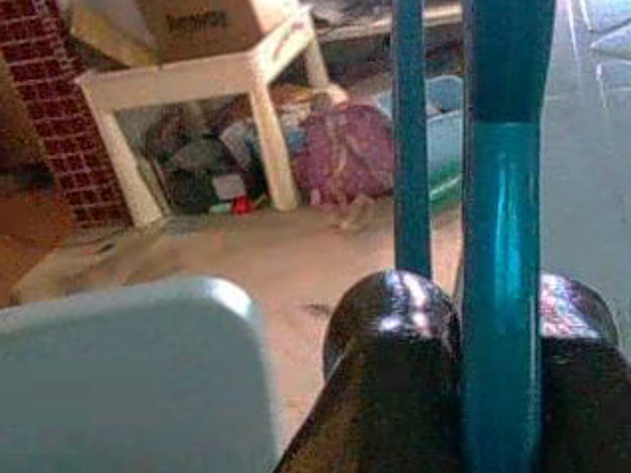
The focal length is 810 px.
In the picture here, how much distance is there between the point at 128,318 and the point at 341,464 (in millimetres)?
341

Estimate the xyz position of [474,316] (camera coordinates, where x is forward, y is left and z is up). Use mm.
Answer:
(66, -13, -7)

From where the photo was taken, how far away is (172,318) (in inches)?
15.41

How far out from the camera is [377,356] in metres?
0.073

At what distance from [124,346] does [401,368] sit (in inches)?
13.42

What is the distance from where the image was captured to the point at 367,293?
94 millimetres

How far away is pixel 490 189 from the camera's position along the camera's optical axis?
6.9cm

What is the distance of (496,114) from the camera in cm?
7.0

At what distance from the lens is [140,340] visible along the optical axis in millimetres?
394

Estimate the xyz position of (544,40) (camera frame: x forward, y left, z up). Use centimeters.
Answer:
(6.8, -2.0, 1.7)

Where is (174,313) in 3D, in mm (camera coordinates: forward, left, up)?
(391, 65, -36)

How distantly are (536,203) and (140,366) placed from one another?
13.78 inches

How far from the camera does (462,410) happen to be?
6.5cm

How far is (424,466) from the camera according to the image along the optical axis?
0.062m

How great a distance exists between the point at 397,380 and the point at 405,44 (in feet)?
0.340

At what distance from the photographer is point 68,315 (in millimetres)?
393
